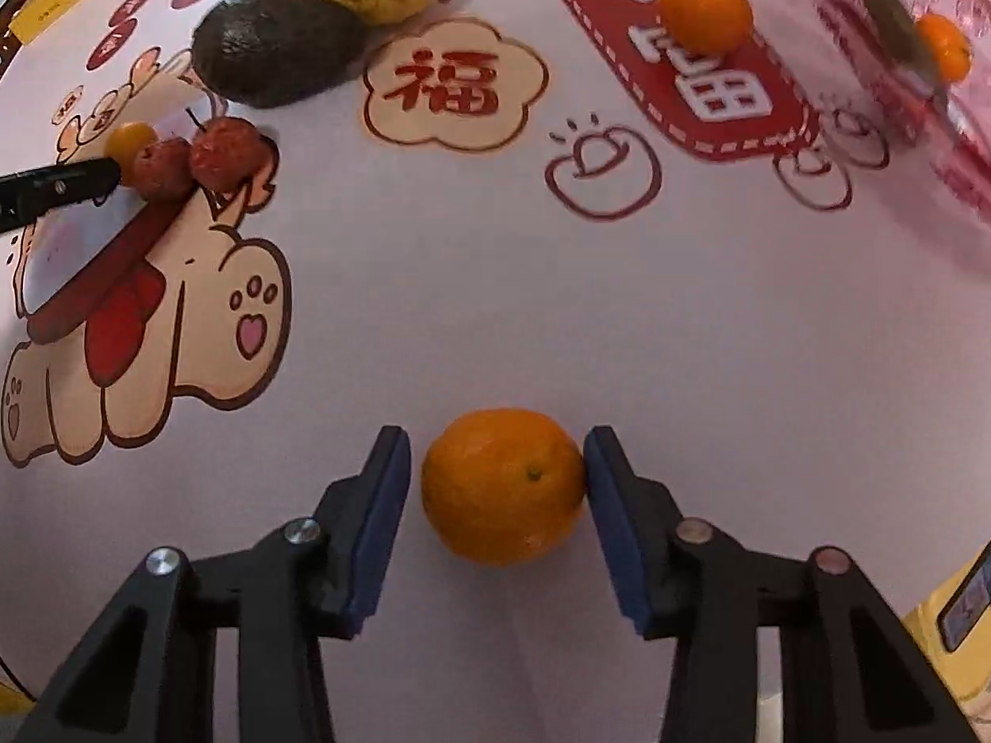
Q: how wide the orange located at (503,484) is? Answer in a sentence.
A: Width-wise, the orange located at (503,484) comes in at 3.6 cm.
